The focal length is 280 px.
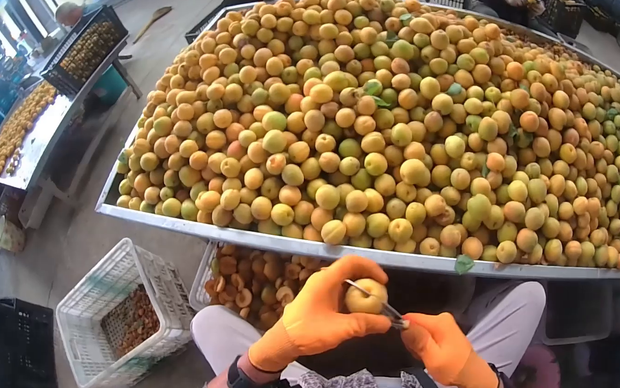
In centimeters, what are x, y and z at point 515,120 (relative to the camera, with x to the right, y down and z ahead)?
(43.4, -16.3, 46.7)

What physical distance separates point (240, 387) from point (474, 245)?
0.443 metres

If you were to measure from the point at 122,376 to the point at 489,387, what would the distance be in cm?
105.6

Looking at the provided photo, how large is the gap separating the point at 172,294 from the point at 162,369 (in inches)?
13.21

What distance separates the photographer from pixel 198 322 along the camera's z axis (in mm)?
519

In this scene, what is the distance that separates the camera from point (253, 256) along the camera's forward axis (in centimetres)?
74.9

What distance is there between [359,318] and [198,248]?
903mm

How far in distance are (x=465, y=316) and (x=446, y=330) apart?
0.399 meters

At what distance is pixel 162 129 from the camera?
0.589 m

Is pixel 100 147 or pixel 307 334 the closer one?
pixel 307 334

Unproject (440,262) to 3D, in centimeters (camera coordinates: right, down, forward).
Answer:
(23.2, 12.0, 45.3)

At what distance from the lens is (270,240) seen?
1.667 ft

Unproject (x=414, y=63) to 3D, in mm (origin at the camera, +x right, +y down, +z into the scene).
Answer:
(252, -318, 601)

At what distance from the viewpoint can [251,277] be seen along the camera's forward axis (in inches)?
27.92

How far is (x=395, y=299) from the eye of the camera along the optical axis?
0.854 meters

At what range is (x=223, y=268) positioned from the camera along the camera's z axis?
70.7cm

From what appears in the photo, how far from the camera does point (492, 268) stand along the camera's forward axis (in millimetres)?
424

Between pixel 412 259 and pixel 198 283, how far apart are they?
53.1cm

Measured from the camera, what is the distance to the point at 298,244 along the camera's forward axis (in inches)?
19.62
